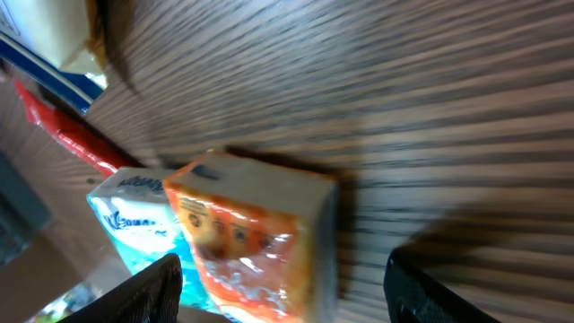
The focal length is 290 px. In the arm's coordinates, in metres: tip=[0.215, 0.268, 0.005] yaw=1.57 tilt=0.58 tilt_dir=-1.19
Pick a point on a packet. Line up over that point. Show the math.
Packet: at (254, 206)
Where the gripper would land: (283, 267)
Error right in the image ~ -0.006 m
Error up in the image ~ 0.028 m
Image right, in the arm's axes = (cos(yaw), sin(yaw)) = (cos(1.57), sin(1.57)) = (0.001, 1.000)
Image up, in the arm's axes = (-sin(yaw), cos(yaw)) = (-1.000, 0.001)
Move = error right * image right + error up * image up = -0.006 * (0.001, 1.000) + 0.028 * (-1.000, 0.001) = (-0.028, -0.006) m
New position = tip + move = (0.215, 0.268) + (-0.028, -0.006) = (0.187, 0.262) m
Length of the move = sqrt((-0.028)**2 + (-0.006)**2) = 0.029 m
Lined up before the move (within 0.02 m)? 0.029 >= 0.02, so no
